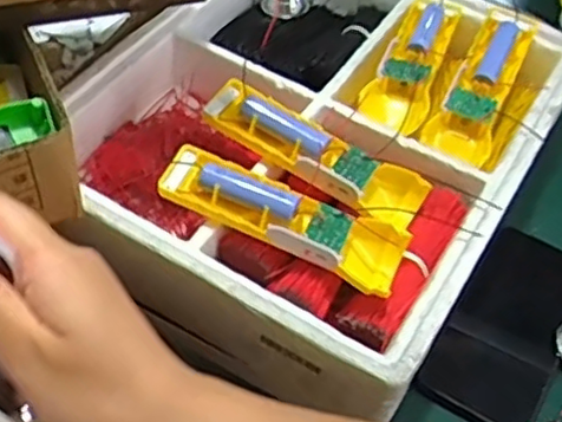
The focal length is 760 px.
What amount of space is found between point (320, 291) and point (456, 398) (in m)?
0.12

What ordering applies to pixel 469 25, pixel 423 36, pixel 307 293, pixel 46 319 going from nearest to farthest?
pixel 46 319, pixel 307 293, pixel 423 36, pixel 469 25

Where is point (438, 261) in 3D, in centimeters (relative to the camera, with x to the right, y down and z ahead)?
(10.4, 3.4, 50.4)

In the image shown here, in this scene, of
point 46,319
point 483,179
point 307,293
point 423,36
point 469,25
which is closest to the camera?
point 46,319

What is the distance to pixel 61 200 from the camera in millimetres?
456

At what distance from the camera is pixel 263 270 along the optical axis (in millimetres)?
493

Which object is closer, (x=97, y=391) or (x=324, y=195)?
(x=97, y=391)

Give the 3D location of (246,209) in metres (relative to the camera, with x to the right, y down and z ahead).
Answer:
(-0.023, -0.001, 0.486)

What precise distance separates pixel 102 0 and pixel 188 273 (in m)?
0.17

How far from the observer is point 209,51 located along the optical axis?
607 millimetres

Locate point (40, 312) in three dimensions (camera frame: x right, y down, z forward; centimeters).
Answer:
(-9.1, 3.8, 28.2)

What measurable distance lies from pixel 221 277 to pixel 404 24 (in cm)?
31.0

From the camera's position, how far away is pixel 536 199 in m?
0.61

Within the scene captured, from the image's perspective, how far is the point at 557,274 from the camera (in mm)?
577

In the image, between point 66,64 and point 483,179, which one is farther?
point 66,64

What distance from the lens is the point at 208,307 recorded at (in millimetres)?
483

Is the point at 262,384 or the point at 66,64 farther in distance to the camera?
the point at 66,64

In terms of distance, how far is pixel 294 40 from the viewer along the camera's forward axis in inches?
26.65

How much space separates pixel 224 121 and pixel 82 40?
0.23 m

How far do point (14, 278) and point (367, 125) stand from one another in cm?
33.8

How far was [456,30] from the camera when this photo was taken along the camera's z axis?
65.7 cm

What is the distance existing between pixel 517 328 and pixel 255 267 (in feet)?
0.65

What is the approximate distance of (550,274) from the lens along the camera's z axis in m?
0.58
